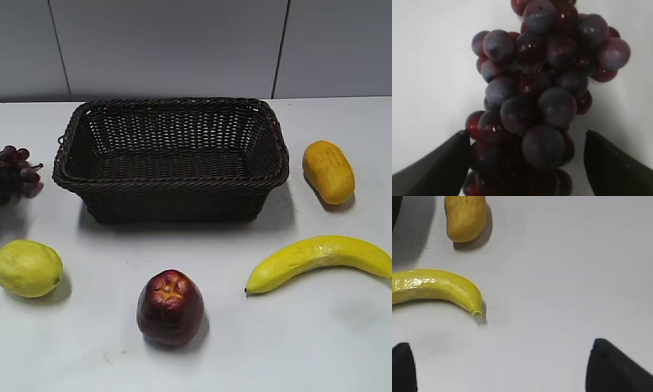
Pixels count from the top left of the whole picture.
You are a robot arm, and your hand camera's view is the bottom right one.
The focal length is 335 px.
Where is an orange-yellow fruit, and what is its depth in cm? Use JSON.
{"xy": [466, 210], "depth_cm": 47.8}
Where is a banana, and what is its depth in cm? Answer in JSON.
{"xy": [406, 292], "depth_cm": 41.3}
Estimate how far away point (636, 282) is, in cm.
44.1
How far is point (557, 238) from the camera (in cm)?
50.5
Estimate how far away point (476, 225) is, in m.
0.475
